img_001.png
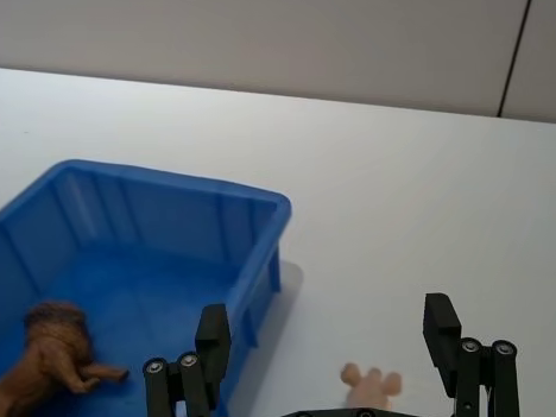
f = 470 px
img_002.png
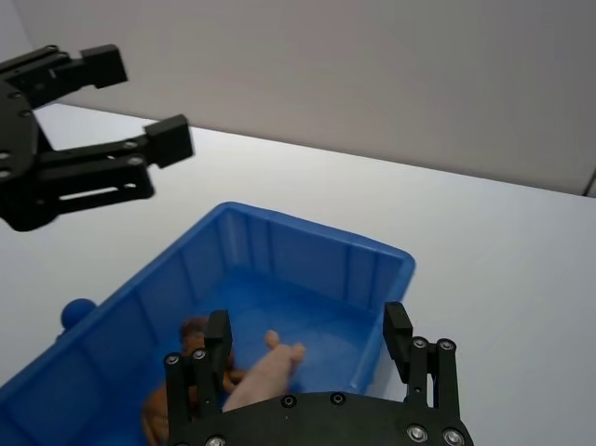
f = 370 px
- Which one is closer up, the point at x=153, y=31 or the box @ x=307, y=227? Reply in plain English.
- The box @ x=307, y=227, it seems.
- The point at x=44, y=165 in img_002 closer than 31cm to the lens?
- Yes
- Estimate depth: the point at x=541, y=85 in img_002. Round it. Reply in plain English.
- 42cm.
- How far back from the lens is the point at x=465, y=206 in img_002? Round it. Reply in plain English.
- About 45cm from the camera.
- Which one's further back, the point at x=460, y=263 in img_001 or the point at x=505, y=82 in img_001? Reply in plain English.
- The more distant is the point at x=505, y=82 in img_001.
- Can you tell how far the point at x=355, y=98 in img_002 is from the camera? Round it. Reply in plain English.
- Somewhere near 51cm.
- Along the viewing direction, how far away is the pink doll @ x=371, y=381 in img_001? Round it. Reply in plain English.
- I'd estimate 29cm.
